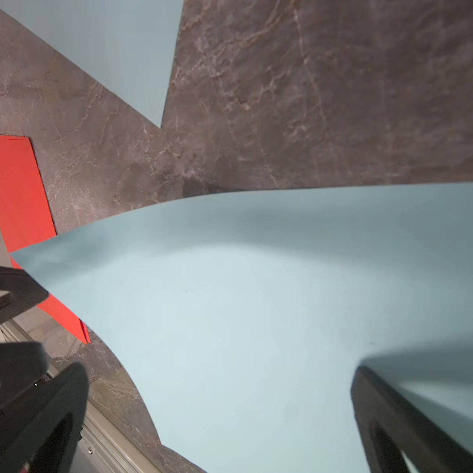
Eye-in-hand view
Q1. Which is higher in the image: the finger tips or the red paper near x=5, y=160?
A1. The red paper near x=5, y=160.

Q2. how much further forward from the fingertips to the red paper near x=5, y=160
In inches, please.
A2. Approx. 7.6in.

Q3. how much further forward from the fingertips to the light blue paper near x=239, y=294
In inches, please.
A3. Approx. 1.1in.

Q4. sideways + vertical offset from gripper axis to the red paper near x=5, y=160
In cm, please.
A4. Left: 20.5cm, up: 3.0cm.

